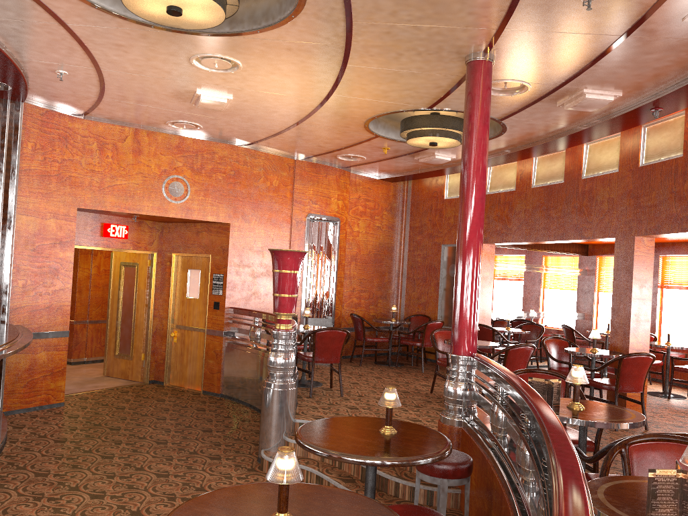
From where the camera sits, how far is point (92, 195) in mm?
7462

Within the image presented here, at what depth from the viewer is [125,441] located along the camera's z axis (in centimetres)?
603

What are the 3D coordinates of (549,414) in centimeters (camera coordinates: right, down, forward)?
(88, 64, 256)

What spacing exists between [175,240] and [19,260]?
8.15ft

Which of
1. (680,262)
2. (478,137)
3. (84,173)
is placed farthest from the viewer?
(680,262)

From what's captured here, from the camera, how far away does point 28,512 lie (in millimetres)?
4221

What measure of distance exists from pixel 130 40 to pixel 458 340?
11.7 feet

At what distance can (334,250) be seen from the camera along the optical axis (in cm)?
980

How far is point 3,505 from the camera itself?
4.32 metres

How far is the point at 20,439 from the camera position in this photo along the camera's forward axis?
5911 millimetres

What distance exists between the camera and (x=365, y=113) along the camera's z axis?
6.57 metres

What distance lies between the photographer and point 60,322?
23.8 feet

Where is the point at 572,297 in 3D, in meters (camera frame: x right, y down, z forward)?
(4.16, 0.56, 10.82)

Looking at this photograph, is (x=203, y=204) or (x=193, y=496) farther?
(x=203, y=204)

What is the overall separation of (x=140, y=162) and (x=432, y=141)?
3.77m

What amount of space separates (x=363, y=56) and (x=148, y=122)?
12.5 feet

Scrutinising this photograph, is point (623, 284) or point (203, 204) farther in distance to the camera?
point (203, 204)

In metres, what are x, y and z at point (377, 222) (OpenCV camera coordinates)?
(0.61, -0.78, 10.63)

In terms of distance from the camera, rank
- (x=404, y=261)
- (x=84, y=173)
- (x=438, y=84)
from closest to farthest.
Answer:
(x=438, y=84) < (x=84, y=173) < (x=404, y=261)

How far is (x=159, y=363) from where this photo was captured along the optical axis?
29.6ft

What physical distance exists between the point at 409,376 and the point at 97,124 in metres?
5.41

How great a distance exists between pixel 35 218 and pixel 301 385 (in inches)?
146

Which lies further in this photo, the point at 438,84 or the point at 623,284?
the point at 623,284
